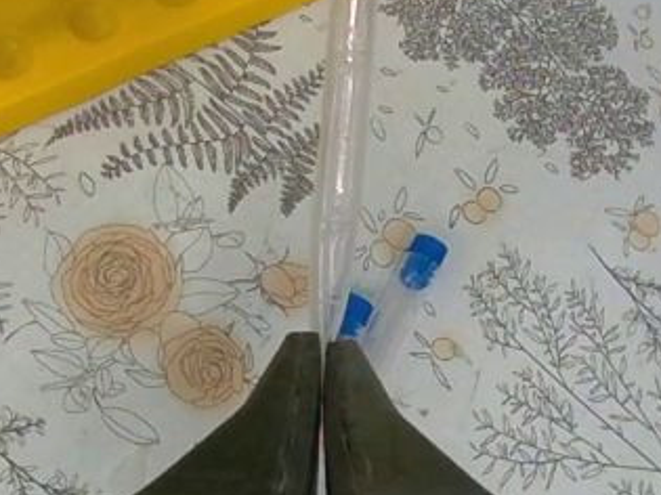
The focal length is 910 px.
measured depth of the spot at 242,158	0.322 meters
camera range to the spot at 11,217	0.304 meters
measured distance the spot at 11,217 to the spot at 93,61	0.060 meters
